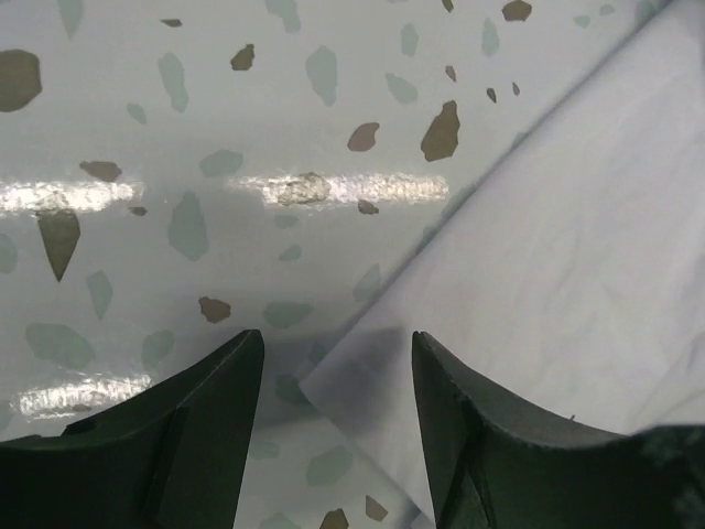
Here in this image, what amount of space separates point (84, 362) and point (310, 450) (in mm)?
85

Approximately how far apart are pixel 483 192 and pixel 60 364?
16.3cm

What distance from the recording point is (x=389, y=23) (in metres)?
0.155

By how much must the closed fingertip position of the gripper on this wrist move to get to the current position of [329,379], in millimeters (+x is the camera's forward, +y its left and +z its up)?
(15, 3, -18)

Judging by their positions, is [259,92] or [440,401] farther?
[259,92]

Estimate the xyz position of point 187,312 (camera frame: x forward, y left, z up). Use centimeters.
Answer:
(14.5, 5.8, -1.5)

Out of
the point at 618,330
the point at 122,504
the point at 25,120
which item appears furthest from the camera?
the point at 618,330

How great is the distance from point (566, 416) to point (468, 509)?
148 mm

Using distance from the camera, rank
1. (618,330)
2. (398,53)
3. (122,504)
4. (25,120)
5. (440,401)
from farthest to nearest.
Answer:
(618,330)
(398,53)
(25,120)
(440,401)
(122,504)

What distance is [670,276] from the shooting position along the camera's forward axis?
211mm

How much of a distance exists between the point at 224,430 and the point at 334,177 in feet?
0.301

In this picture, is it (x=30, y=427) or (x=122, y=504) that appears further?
(x=30, y=427)

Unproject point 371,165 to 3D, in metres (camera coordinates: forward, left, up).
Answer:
(0.159, -0.004, 0.038)

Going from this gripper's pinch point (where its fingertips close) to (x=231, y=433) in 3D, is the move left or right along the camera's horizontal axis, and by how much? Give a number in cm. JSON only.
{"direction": "left", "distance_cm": 2.5}

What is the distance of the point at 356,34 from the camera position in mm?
152

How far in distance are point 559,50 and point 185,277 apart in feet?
0.570

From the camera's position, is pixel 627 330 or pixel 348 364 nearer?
pixel 348 364

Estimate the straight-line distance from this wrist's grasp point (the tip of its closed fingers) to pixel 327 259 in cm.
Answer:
2.9

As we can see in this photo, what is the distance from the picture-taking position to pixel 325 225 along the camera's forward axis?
0.512 feet

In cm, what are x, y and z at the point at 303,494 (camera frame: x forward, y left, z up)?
(16.5, 2.2, -8.7)

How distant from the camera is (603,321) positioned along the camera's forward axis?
0.660 ft

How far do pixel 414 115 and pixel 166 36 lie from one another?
3.45 inches

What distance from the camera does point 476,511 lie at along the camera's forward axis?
2.83 inches

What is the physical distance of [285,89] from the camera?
0.482ft

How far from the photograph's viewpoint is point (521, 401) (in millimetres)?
87

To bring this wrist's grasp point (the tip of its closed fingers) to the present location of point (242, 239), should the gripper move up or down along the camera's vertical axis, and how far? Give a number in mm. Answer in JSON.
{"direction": "up", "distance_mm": 34}

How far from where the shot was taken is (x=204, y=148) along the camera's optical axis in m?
0.141
